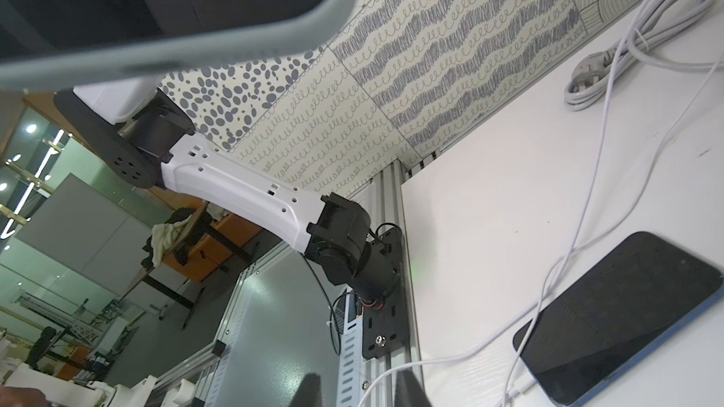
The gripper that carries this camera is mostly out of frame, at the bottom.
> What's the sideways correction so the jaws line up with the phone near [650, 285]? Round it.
Close to 23cm right.
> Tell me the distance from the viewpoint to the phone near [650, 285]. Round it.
It's about 26cm away.
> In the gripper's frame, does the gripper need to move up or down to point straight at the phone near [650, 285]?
It's down.
